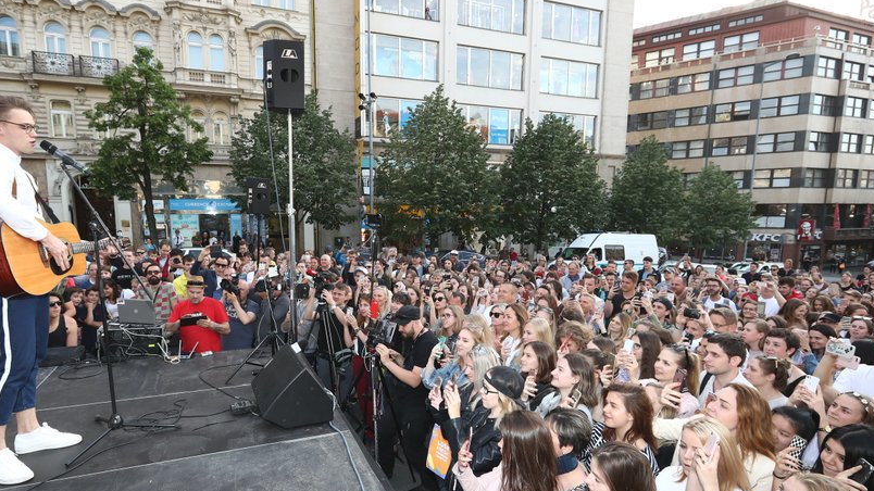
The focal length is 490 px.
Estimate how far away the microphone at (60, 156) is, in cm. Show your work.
Edge pixels: (40, 142), (83, 172)
True span parallel to the image plane ≈ 37.8 cm
Span in the image = √((83 − 40)² + (172 − 142)²) = 52 px
Distance = focal length × true span ÷ span in the image = 490 × 37.8 ÷ 52 = 356.2 cm
